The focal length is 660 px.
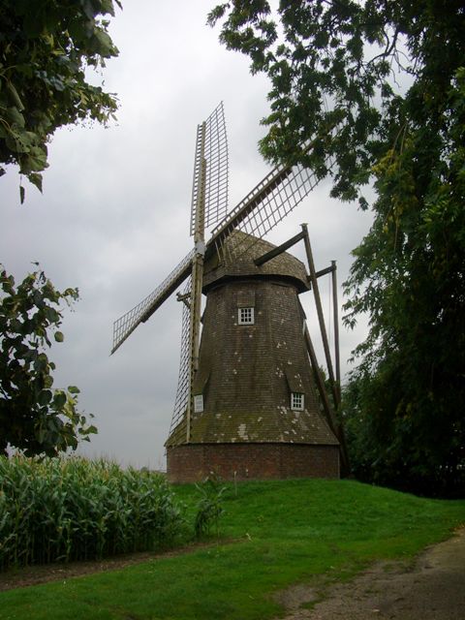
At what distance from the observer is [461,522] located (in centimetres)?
1736

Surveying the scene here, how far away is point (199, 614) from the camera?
8742 mm

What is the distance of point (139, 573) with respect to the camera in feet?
36.9

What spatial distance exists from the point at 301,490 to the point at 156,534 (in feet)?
28.0

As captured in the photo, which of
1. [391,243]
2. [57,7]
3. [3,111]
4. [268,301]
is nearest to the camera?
[57,7]

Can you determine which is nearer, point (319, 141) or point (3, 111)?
point (3, 111)

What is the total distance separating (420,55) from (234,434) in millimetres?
16130

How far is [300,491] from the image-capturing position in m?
21.9

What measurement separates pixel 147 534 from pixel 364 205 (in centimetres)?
844

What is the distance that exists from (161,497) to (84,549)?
6.97 ft

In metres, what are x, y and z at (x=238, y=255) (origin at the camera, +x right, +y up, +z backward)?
(0.25, 2.20, -26.36)

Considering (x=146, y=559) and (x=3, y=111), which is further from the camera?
(x=146, y=559)

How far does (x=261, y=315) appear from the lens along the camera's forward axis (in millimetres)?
25922

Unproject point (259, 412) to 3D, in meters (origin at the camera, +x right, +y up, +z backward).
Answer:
(0.99, -3.79, -24.38)

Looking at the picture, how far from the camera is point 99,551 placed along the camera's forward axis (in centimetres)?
1337

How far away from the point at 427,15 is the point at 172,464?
20.0 metres

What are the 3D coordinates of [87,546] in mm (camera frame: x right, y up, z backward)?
(-2973, -4862, -13484)

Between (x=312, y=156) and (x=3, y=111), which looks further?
(x=312, y=156)

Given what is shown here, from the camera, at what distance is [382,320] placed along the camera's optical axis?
12703 millimetres

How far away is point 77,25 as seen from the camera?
11.6 feet

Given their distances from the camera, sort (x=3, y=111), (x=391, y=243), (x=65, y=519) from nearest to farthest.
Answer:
(x=3, y=111)
(x=391, y=243)
(x=65, y=519)

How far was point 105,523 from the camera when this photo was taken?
13.6 metres

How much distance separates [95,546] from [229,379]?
39.7 feet
